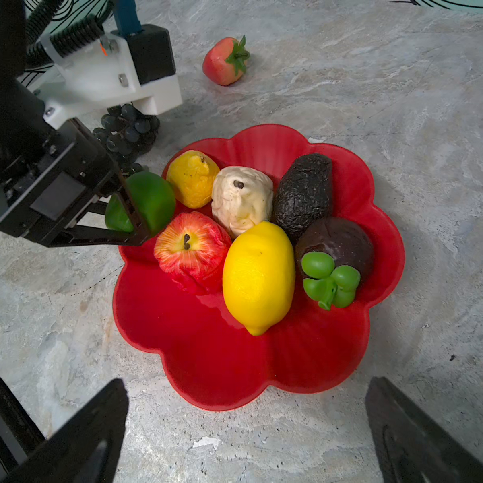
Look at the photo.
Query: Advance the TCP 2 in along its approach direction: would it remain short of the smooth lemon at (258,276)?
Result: Yes
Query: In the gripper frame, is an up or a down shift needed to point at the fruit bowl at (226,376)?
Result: Down
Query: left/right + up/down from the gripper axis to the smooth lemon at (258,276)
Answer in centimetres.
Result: 1 cm right, 3 cm down
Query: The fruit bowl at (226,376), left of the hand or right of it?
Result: Left
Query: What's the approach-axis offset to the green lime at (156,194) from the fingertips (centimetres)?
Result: 17 cm
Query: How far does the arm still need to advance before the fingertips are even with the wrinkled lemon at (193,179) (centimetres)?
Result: 20 cm
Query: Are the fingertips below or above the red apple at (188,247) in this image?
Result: Below
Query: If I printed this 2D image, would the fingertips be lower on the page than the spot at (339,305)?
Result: Yes
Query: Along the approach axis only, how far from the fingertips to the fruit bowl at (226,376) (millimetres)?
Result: 81 mm
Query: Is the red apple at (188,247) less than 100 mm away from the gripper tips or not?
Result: No
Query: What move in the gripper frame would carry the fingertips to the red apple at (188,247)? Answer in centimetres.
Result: 5 cm left, 2 cm down, 14 cm forward
